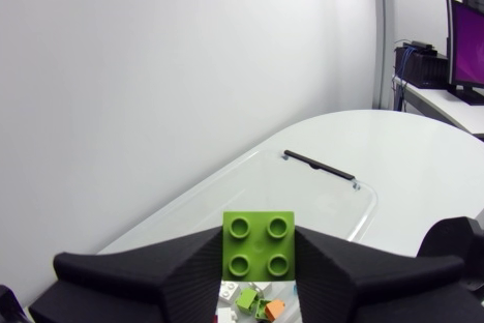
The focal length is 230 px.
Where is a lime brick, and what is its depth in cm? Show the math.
Location: (260, 245)
Opposite edges: (258, 211), (258, 281)
Size in pixels = 281 - 211 = 70 px
True size: about 3.0 cm
Depth = focal length * true size / size in pixels = 230 * 3.0 / 70 = 9.9 cm
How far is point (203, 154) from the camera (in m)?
0.590
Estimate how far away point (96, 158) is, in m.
0.389
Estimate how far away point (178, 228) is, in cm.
27.0
